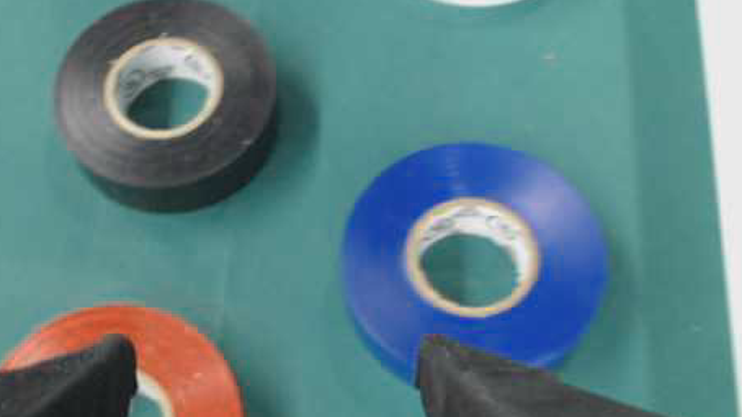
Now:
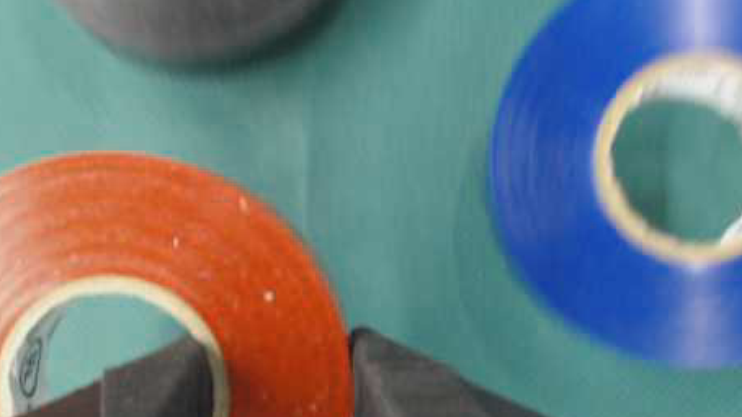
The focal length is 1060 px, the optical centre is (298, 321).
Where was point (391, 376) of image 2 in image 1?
on the gripper
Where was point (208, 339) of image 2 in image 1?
moved
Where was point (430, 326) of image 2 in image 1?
[306, 374]
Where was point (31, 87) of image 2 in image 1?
[51, 217]
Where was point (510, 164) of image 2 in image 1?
[355, 257]
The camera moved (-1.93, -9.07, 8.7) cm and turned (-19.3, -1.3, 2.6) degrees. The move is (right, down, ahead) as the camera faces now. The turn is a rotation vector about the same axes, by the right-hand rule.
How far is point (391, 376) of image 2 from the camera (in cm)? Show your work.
In image 1: it moves with the camera, so can't triangulate
Depth ≈ 12.5 cm
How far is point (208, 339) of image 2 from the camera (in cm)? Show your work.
In image 1: it moved, so can't triangulate
Depth ≈ 14.9 cm
